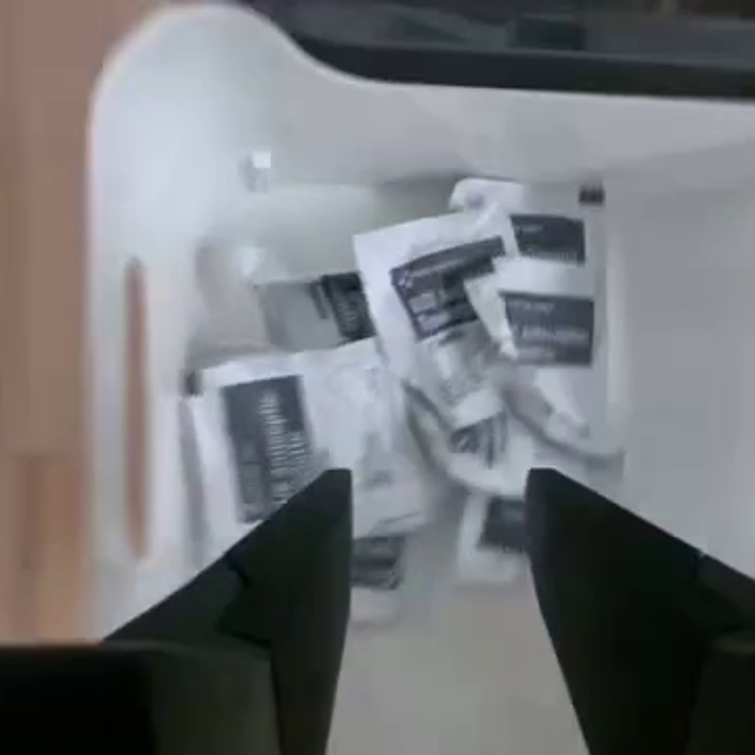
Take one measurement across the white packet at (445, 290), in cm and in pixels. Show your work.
Physical span ≈ 5.4 cm
Edge pixels: (428, 219), (478, 421)
Apparent span = √((478 - 428)² + (421 - 219)²) = 208 px
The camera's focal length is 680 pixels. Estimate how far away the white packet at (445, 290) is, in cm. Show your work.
Distance from the camera = focal length · physical span / apparent span = 680 · 5.4 / 208 = 17.7 cm
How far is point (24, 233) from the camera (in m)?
0.18
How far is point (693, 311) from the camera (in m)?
0.20
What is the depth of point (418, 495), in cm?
17.8
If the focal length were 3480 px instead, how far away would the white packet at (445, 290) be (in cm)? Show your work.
Distance from the camera = focal length · physical span / apparent span = 3480 · 5.4 / 208 = 90.3 cm
